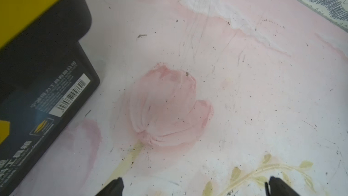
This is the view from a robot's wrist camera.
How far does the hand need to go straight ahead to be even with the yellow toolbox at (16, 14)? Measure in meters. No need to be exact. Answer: The gripper's remaining advance to be level with the yellow toolbox at (16, 14) is 0.01 m.
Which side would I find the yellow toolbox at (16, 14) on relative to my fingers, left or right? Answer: Relative to the gripper, the yellow toolbox at (16, 14) is on the left.
